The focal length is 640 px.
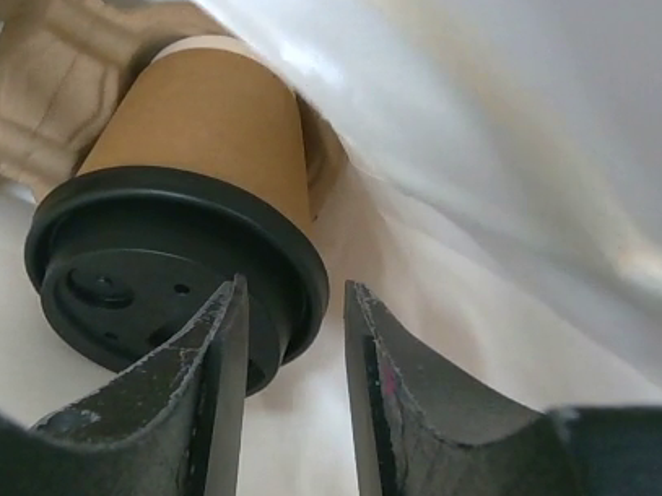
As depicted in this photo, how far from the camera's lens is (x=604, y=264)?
349mm

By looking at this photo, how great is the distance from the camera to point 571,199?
338mm

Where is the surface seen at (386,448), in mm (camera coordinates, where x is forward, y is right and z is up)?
(92, 8, -28)

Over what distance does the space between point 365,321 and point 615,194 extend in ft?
0.867

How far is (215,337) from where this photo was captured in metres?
0.112

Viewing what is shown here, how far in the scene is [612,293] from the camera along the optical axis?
0.354 metres

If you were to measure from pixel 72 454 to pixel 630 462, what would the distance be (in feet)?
0.109

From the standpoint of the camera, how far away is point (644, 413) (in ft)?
0.118

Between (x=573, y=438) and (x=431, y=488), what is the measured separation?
1.07 inches

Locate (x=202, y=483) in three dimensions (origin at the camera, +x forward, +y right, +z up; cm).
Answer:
(9.0, -1.8, -3.3)

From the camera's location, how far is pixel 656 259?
353mm

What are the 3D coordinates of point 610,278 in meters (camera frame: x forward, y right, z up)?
(0.350, 0.151, -0.016)

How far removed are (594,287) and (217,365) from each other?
0.975 feet

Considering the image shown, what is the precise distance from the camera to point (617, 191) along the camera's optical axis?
1.119ft

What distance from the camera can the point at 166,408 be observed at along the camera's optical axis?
0.081 metres

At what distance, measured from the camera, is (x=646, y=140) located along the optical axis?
33.0cm
